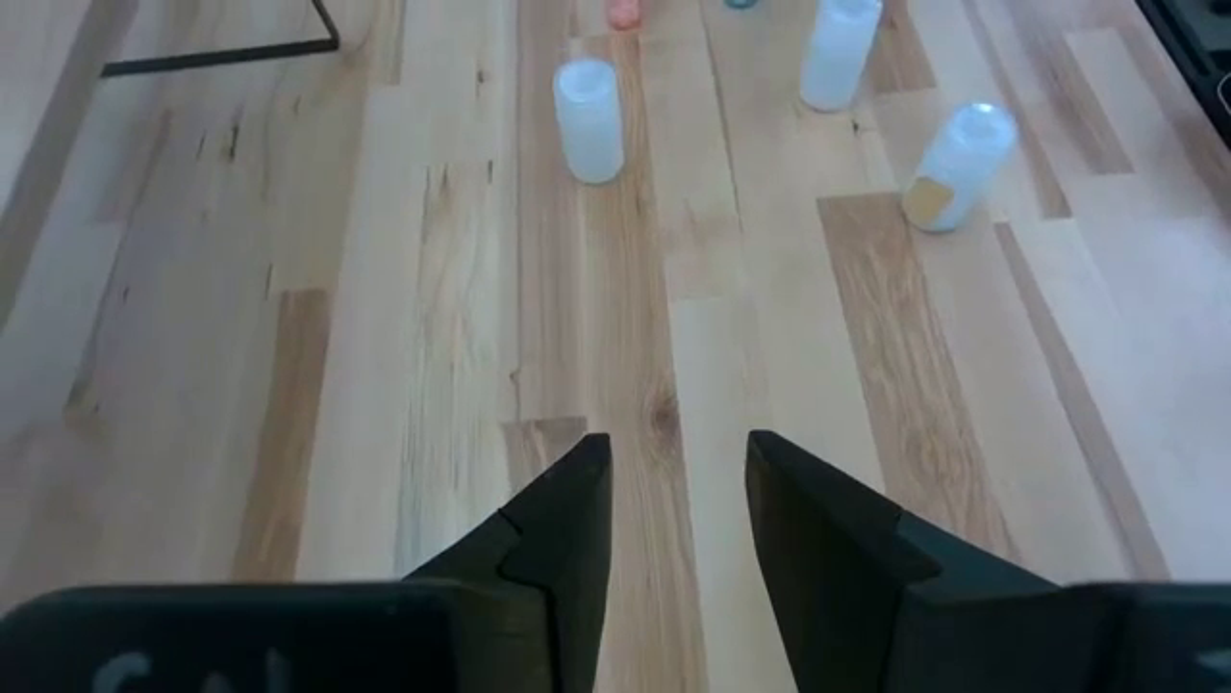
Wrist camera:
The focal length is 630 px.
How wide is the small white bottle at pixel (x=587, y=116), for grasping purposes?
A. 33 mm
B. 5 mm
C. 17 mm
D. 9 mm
A. 33 mm

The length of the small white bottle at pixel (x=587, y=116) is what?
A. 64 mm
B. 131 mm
A. 64 mm

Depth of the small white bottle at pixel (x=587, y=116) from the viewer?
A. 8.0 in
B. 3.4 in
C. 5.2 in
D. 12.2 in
D. 12.2 in

